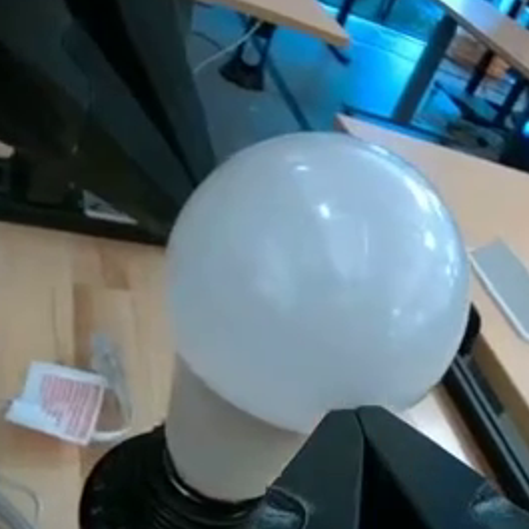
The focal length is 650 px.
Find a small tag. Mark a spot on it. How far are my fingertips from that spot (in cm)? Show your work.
Where the fingertips would meet: pixel (374, 429), depth: about 10.9 cm
Small tag: pixel (54, 408), depth: about 41.0 cm
Ahead = object depth - fingertip depth = 41.0 - 10.9 = 30.1 cm
Right of the fingertips: about -17.3 cm
Down from the fingertips: about 3.8 cm
Total distance = sqrt(ahead^2 + right^2 + down^2) = sqrt(30.1^2 + (-17.3)^2 + 3.8^2) = 34.9 cm
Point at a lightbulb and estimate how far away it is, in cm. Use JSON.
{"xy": [316, 248], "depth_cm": 10.7}
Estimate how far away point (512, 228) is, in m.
1.00
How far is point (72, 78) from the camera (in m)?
0.13
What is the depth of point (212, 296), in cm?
10.9
